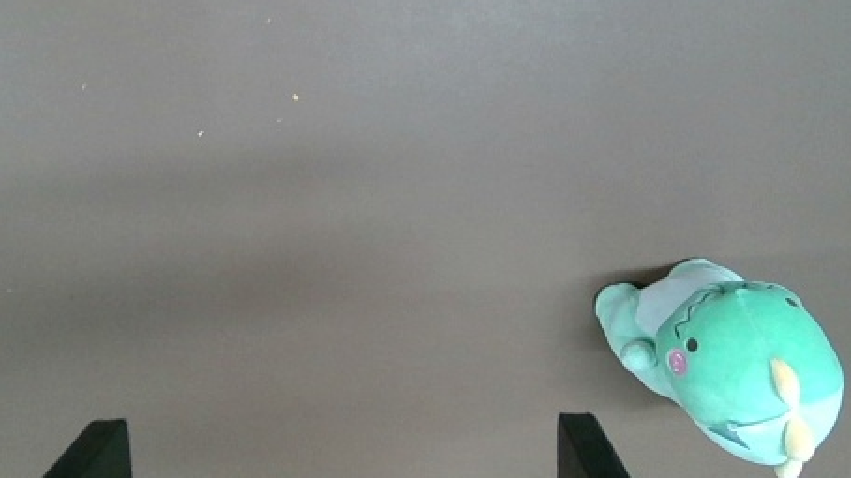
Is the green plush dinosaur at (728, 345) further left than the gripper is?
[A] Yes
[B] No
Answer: [B]
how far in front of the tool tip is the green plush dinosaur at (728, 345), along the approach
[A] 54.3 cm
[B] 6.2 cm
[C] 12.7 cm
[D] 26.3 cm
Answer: [D]
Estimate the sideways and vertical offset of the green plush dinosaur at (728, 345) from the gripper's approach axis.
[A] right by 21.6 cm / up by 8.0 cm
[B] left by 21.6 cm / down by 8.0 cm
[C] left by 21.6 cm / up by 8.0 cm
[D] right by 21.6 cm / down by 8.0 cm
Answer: [D]
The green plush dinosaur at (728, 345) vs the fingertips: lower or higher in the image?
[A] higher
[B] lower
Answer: [A]
